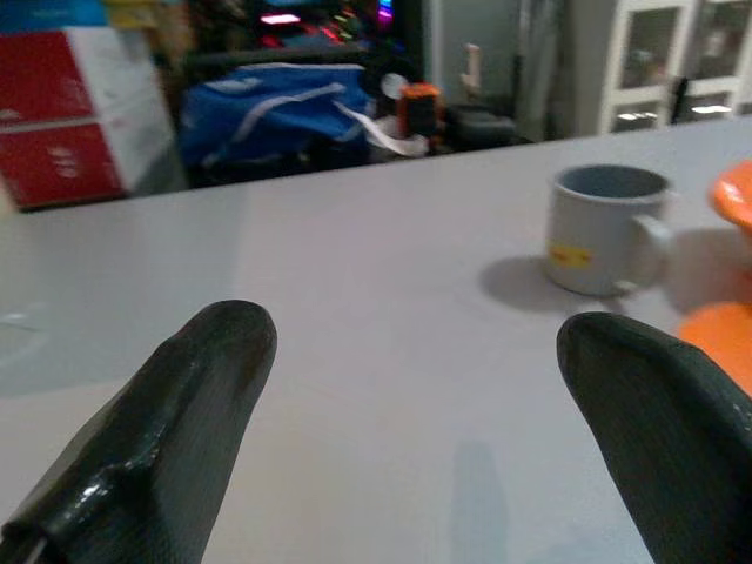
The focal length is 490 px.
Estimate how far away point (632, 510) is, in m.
0.081
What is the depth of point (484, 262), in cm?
41.7
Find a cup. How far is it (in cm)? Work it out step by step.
Position in the image: (609, 241)
Opposite edges: (549, 226), (670, 235)
Size in pixels = √((670 - 549)² + (235 - 226)²) = 121 px
Real size ≈ 8.2 cm
Depth = focal length × real size / size in pixels = 490 × 8.2 / 121 = 33.2 cm
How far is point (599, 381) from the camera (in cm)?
8.7
